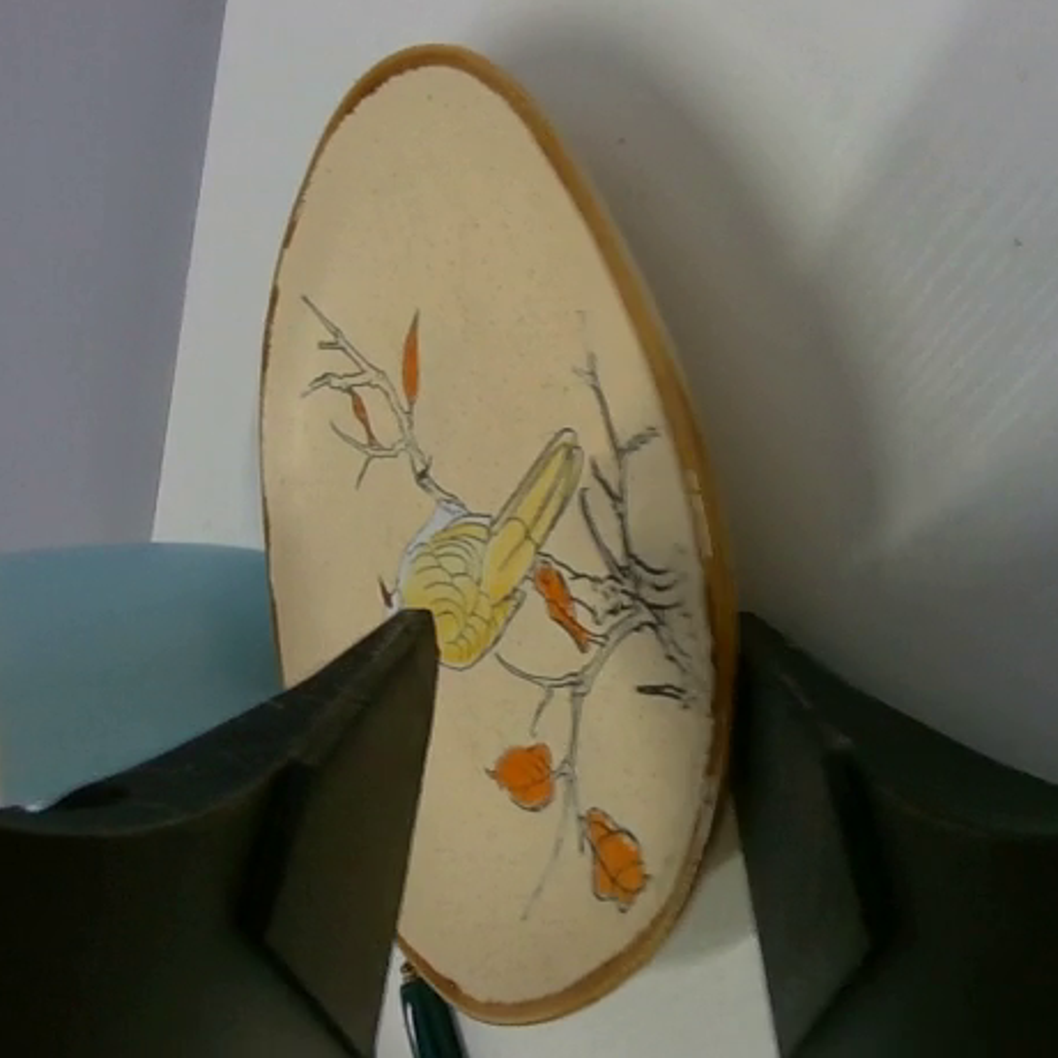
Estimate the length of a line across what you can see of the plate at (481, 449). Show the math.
True size ≈ 17.8 cm
Opposite edges: (416, 49), (567, 1013)
Size in the image = √((567 − 416)² + (1013 − 49)²) = 976 px
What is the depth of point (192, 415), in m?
0.46
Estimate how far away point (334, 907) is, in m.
0.09
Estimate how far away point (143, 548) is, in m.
0.30
